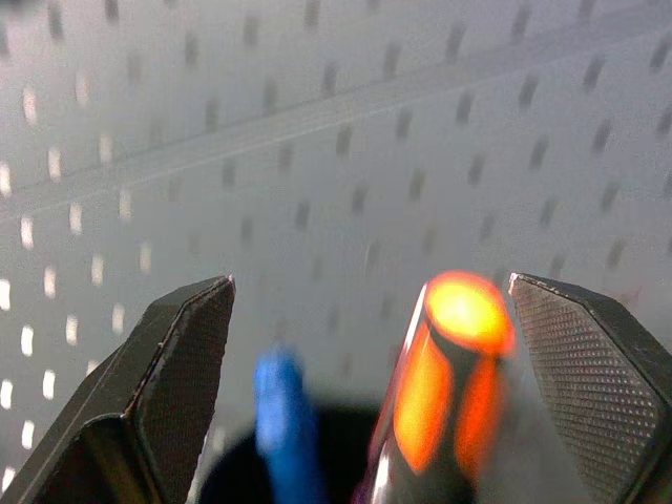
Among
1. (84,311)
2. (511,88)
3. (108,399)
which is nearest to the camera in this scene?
(108,399)

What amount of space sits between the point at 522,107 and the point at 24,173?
0.733 feet

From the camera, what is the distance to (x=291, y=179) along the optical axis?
7.10 inches

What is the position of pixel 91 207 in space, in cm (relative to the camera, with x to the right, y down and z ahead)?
(-11.3, -2.2, 19.1)

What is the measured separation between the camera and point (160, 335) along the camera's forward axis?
0.235 feet

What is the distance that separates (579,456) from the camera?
77 mm

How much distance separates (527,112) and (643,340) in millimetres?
125

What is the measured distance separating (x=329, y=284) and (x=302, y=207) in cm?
3.7

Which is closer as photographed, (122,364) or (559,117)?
(122,364)

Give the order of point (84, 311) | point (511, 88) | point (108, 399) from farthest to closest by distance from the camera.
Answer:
point (84, 311) > point (511, 88) > point (108, 399)

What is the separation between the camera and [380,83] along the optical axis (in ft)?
0.552

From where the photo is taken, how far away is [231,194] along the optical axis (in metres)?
0.184

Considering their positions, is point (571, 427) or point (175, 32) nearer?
point (571, 427)

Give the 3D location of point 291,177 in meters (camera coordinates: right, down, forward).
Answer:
(-0.019, -0.034, 0.180)

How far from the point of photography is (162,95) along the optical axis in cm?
17.6

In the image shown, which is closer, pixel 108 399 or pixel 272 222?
pixel 108 399

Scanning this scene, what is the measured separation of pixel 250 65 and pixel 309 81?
2.5 centimetres

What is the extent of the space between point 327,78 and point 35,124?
5.25 inches

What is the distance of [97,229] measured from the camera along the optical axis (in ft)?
0.634

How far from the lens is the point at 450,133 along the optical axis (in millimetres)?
171

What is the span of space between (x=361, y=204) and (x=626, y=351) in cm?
12.5

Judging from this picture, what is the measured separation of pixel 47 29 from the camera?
172 millimetres

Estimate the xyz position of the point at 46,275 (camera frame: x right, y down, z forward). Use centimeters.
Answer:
(-14.1, 1.0, 20.0)
